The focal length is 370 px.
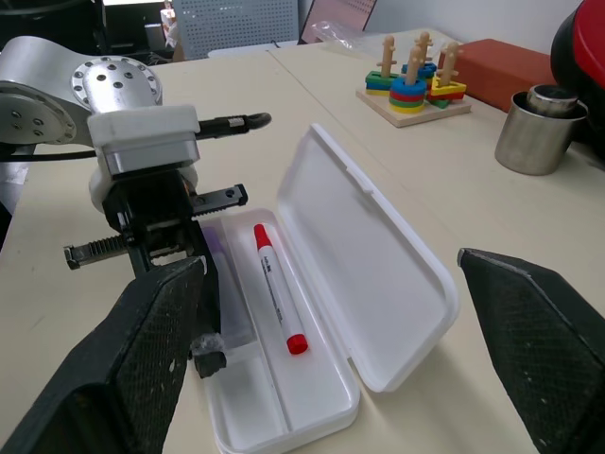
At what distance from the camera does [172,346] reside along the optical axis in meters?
0.077

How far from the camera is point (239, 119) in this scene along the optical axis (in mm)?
263

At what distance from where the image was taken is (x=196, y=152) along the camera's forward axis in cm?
21.1

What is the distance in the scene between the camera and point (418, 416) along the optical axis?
0.228 metres

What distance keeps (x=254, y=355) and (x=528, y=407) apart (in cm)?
20.6

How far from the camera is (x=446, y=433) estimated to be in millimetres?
221

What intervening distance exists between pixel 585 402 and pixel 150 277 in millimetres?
82

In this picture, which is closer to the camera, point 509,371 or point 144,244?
point 509,371

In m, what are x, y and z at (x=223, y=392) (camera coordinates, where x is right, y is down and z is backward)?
(-0.048, 0.105, -0.238)

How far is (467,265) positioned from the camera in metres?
0.099

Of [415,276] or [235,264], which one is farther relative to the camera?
[235,264]

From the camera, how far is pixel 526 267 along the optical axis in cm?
7.7

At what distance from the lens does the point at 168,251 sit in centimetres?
24.1

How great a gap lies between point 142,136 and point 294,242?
17.1 centimetres

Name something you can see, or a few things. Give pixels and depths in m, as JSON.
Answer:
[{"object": "red-capped white marker", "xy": [277, 287], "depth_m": 0.294}]

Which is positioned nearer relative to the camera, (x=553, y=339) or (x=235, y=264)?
(x=553, y=339)

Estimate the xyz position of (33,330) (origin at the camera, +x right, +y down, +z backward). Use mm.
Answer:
(-203, 78, -282)

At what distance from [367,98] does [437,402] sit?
46.0 cm
